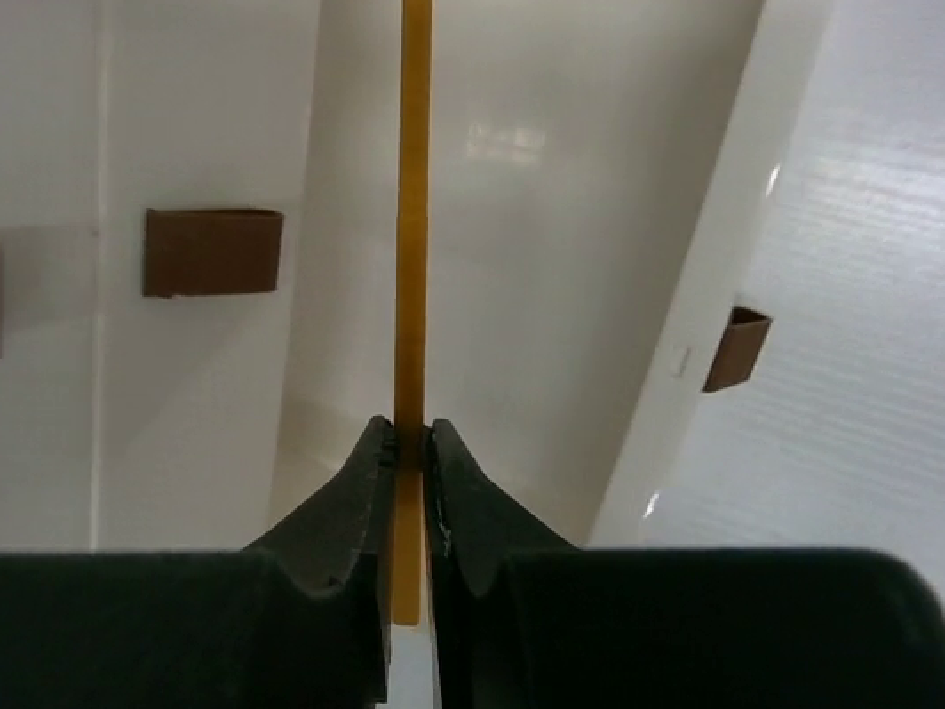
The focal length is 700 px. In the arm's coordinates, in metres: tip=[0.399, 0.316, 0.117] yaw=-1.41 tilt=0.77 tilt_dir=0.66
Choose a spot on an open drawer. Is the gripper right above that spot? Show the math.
Open drawer: pixel (553, 246)
Going straight down, the gripper lands at: (556, 323)
Error right in the picture ~ -0.001 m
Error up in the picture ~ 0.030 m
Picture right, in the arm's axes = (cos(yaw), sin(yaw)) = (cos(-1.41), sin(-1.41)) = (0.160, -0.987)
Picture up, in the arm's axes = (-sin(yaw), cos(yaw)) = (0.987, 0.160)
Move = error right * picture right + error up * picture up = -0.001 * (0.160, -0.987) + 0.030 * (0.987, 0.160) = (0.029, 0.006) m
New position = tip + move = (0.399, 0.316) + (0.029, 0.006) = (0.428, 0.322) m
Distance to move = sqrt(0.029**2 + 0.006**2) = 0.030 m
Lined up (within 0.02 m)? 0.030 >= 0.02, so no
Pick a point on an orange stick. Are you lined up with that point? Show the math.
Orange stick: pixel (414, 157)
Going straight down, the gripper lands at: (556, 323)
Error right in the picture ~ 0.009 m (measured in the arm's xy plane; from this camera angle, the point appears left of the landing spot)
Error up in the picture ~ 0.055 m
Picture right, in the arm's axes = (cos(yaw), sin(yaw)) = (cos(-1.41), sin(-1.41)) = (0.160, -0.987)
Picture up, in the arm's axes = (-sin(yaw), cos(yaw)) = (0.987, 0.160)
Move = error right * picture right + error up * picture up = 0.009 * (0.160, -0.987) + 0.055 * (0.987, 0.160) = (0.056, 0.000) m
New position = tip + move = (0.399, 0.316) + (0.056, 0.000) = (0.455, 0.316) m
Distance to move = sqrt(0.056**2 + 0.000**2) = 0.056 m
Lined up (within 0.02 m)? 0.056 >= 0.02, so no
